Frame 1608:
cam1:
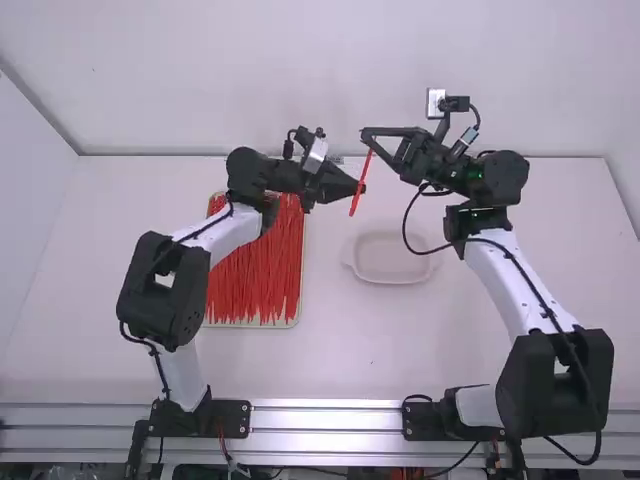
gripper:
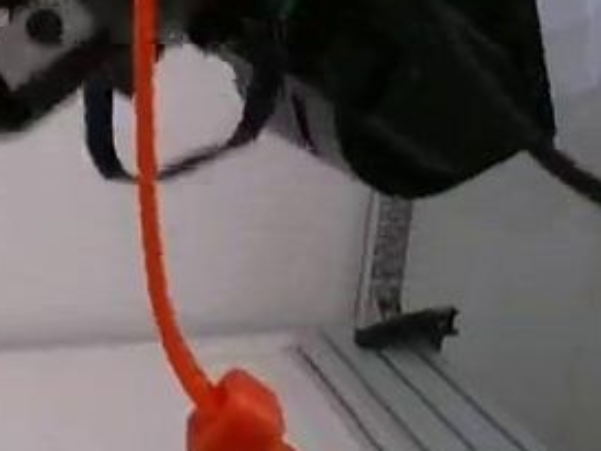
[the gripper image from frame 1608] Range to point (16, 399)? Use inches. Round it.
30 inches

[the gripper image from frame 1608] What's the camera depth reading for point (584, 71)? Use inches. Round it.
10 inches

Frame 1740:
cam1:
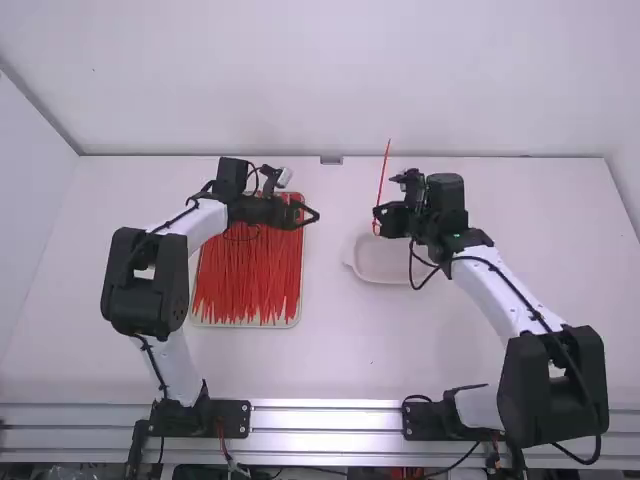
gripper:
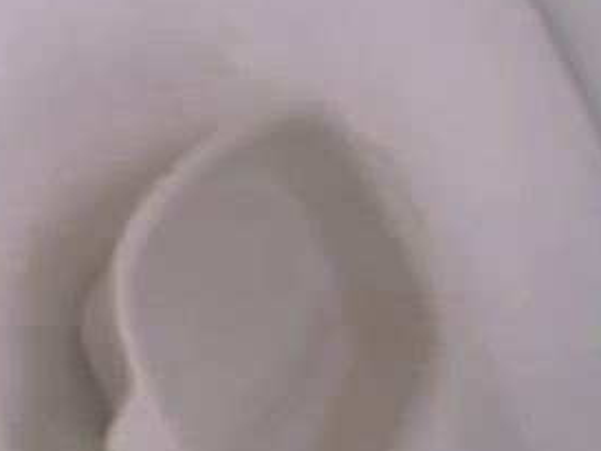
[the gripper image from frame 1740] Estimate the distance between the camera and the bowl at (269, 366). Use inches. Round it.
14 inches

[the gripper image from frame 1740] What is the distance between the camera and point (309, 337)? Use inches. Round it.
15 inches

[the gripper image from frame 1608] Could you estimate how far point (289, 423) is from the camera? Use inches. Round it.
31 inches

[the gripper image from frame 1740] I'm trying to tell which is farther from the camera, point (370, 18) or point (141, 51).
point (370, 18)

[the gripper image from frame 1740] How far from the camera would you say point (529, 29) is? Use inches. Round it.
33 inches

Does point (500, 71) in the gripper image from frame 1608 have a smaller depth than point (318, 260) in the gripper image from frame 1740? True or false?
true

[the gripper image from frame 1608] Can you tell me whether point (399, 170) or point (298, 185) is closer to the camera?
point (399, 170)

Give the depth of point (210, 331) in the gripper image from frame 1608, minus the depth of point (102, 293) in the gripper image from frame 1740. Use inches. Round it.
27 inches

